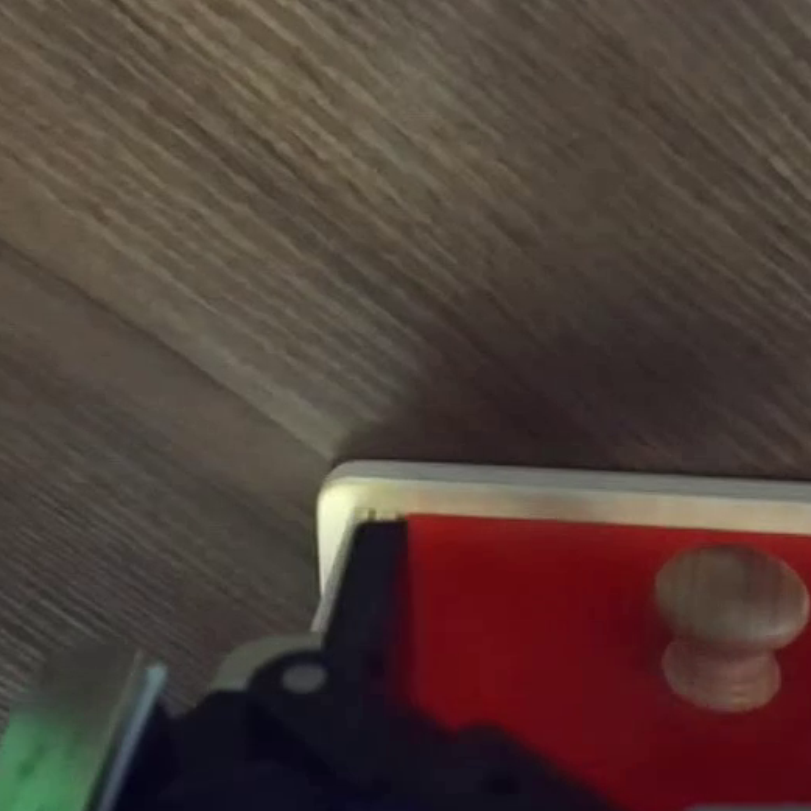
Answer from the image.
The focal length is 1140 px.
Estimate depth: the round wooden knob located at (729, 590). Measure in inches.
6.8

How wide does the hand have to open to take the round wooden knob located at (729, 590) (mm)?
19

